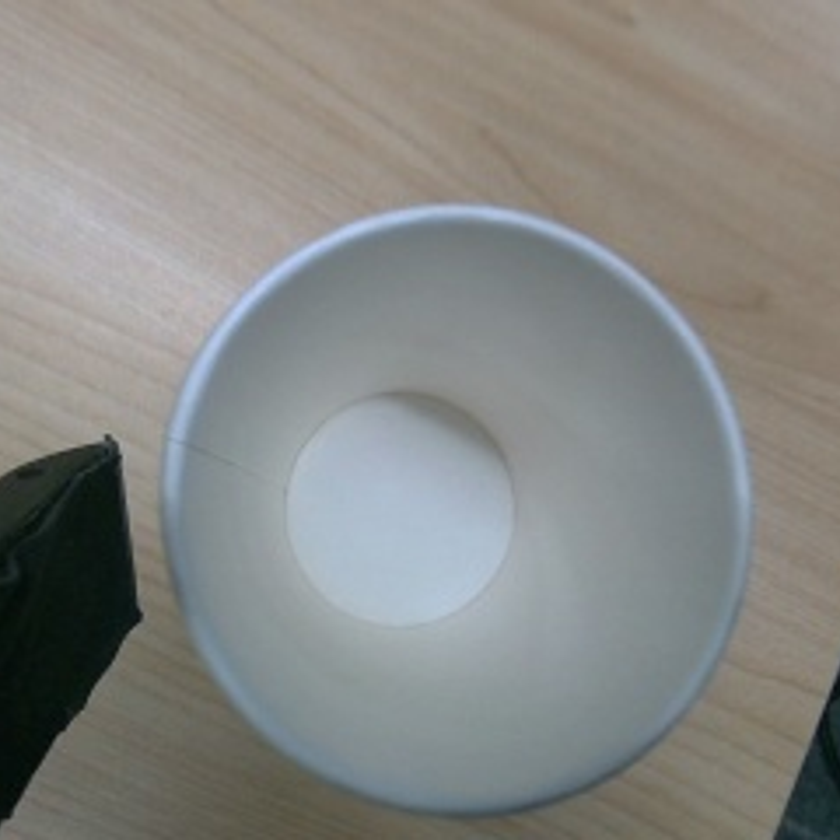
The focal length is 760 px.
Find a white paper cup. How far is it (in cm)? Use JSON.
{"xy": [456, 516], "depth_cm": 19.0}
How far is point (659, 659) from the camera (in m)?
0.11
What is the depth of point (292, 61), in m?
0.21
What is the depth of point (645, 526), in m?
0.13
